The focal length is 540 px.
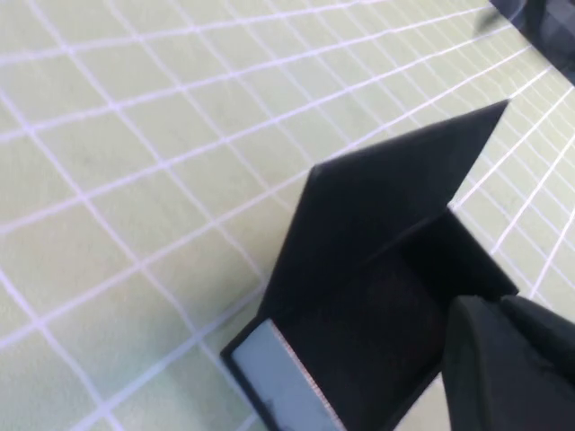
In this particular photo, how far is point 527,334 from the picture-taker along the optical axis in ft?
0.28

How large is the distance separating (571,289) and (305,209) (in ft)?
1.01

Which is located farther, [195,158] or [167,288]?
[195,158]

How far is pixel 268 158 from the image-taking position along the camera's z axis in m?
0.32

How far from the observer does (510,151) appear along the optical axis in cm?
49.6

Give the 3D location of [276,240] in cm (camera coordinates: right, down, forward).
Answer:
(-0.4, 0.9, 28.1)

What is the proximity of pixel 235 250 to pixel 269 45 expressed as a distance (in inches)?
7.55

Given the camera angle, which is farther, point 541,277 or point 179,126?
point 541,277

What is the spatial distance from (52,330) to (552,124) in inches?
22.20

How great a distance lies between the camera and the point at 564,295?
15.58 inches

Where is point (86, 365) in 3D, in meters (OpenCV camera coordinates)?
(-0.072, 0.052, 0.199)

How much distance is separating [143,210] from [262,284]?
0.07 metres

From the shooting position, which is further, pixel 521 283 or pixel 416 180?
pixel 521 283

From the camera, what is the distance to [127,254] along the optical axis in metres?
0.23

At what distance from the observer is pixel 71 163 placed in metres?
0.24

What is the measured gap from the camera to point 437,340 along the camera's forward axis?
298 millimetres

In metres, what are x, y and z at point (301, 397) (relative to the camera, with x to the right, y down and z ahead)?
(0.007, 0.068, 0.211)

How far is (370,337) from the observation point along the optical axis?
10.81 inches

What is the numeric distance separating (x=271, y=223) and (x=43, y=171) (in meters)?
0.11

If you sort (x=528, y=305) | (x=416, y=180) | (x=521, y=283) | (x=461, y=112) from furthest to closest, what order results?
(x=461, y=112), (x=521, y=283), (x=416, y=180), (x=528, y=305)

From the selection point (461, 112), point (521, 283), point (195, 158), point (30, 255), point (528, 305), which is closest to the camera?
point (528, 305)

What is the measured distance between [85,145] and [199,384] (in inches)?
4.82

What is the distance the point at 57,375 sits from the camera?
192mm
